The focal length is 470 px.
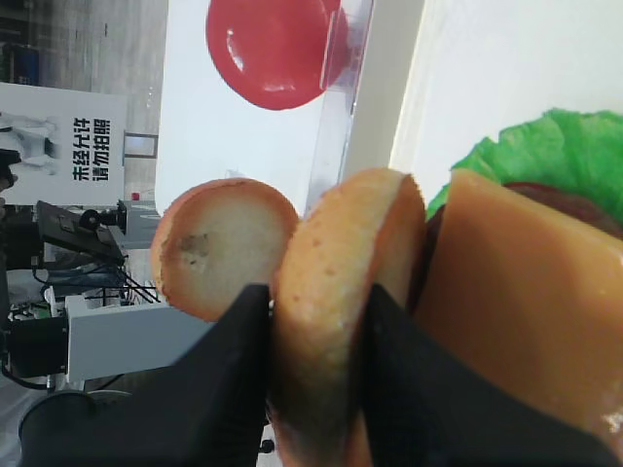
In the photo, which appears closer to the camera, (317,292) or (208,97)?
(317,292)

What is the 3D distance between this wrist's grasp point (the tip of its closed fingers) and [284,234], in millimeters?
191

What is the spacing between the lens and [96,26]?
583.5cm

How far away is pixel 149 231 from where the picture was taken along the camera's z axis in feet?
3.964

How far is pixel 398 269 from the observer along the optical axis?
0.434 feet

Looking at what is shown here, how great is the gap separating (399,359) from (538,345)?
0.207 feet

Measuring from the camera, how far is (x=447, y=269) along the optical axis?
6.00 inches

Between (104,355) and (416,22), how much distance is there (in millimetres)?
840

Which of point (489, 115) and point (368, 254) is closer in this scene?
point (368, 254)

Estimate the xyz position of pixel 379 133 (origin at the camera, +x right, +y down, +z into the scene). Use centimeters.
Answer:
(3.4, -4.4, 24.9)

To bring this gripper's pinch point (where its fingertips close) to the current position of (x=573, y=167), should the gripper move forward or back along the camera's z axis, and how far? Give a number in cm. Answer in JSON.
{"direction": "forward", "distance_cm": 2.8}

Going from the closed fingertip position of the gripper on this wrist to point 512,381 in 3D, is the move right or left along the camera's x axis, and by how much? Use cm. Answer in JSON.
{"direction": "right", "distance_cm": 5.5}

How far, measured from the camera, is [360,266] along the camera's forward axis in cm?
10.1

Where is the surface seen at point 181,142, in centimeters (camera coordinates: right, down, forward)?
(-15.9, -9.1, 57.2)

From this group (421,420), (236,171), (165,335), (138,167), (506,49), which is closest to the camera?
(421,420)

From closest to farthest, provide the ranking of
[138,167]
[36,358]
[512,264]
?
[512,264], [36,358], [138,167]

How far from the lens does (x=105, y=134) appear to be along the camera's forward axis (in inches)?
102.20

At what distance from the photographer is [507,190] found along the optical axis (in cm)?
14.0

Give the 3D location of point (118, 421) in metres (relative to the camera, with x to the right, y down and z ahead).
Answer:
(-0.025, 0.026, 0.062)

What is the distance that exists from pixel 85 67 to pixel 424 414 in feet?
23.925

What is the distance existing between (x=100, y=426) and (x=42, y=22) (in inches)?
321.69

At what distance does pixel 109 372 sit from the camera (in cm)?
88.0

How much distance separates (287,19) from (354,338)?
0.203 metres

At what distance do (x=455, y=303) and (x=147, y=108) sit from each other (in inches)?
171.52

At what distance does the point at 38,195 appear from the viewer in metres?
2.538

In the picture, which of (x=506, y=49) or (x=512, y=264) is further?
(x=506, y=49)

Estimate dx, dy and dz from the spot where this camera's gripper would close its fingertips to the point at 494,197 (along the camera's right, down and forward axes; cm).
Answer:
(5.3, -3.1, 1.6)
